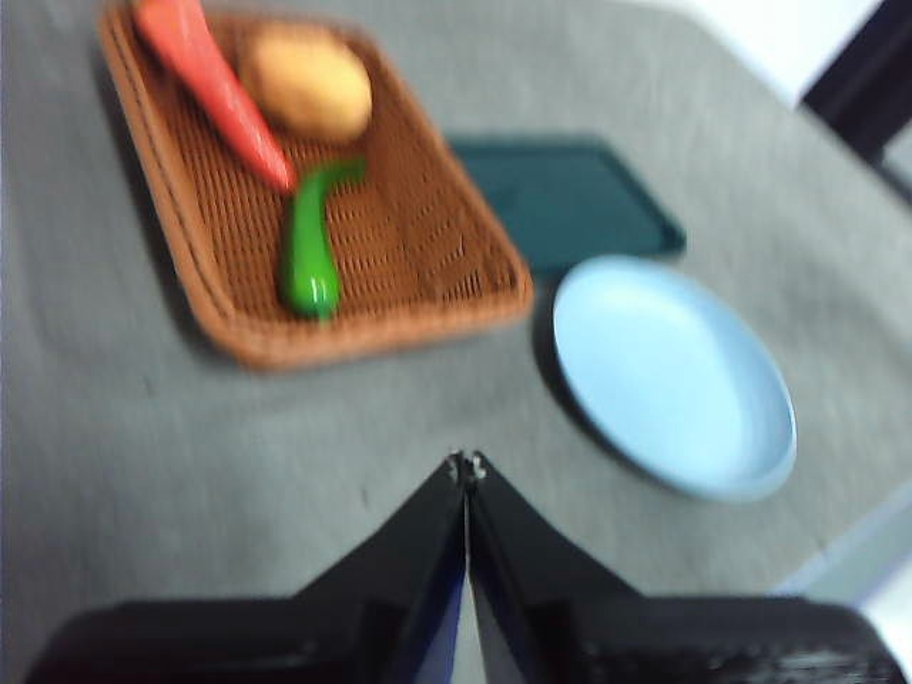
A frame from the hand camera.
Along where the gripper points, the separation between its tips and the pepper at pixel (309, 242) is 0.26 metres.
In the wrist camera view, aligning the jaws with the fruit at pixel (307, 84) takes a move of 0.11 metres left and 0.08 metres up.
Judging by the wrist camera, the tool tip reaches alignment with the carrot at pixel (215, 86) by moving up.
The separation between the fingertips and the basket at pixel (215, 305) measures 0.21 metres.
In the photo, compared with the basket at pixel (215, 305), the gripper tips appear lower.
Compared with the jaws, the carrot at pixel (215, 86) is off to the left.
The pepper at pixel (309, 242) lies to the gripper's left.
